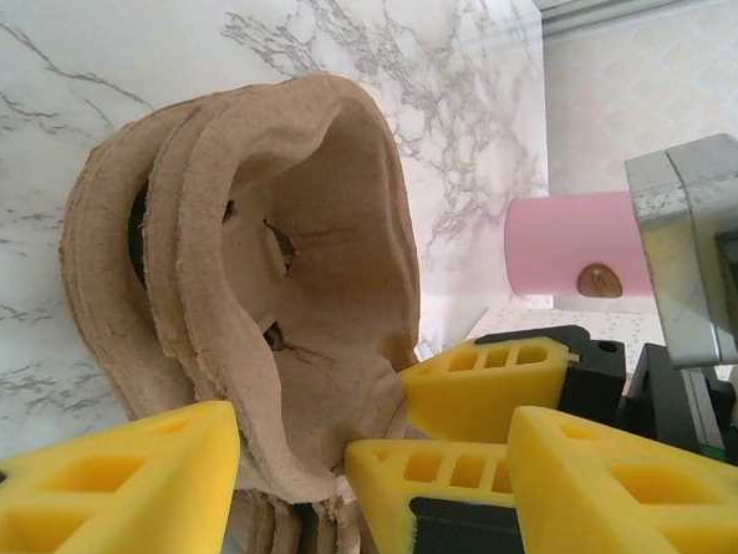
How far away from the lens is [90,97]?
0.484 ft

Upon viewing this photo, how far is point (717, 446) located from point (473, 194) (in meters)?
0.325

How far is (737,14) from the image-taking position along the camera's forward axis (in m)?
0.586

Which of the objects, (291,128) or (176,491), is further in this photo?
(291,128)

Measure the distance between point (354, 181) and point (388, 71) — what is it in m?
0.168

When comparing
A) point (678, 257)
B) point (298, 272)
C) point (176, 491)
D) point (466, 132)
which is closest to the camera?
point (176, 491)

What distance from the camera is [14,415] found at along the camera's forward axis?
0.428 feet

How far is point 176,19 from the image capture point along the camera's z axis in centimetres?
17.3

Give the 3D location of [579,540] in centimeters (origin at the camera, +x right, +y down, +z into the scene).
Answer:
(2.8, 3.5, 6.4)

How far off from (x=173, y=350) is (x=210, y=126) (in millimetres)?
47

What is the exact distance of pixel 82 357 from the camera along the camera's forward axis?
14.5 cm

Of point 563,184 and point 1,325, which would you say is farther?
point 563,184

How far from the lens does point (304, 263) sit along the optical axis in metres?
0.176

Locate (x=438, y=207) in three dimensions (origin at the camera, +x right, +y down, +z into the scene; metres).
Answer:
(0.051, -0.051, 0.360)

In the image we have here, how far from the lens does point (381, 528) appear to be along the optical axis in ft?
0.408

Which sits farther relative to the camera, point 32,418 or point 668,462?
point 32,418

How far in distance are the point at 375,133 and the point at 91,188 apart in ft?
0.271

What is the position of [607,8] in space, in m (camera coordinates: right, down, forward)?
(0.317, -0.356, 0.638)

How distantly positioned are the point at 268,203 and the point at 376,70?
0.522ft

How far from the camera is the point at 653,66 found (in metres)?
0.638

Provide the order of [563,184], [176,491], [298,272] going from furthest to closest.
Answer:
1. [563,184]
2. [298,272]
3. [176,491]

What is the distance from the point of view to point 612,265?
442mm

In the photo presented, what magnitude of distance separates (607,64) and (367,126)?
661 millimetres
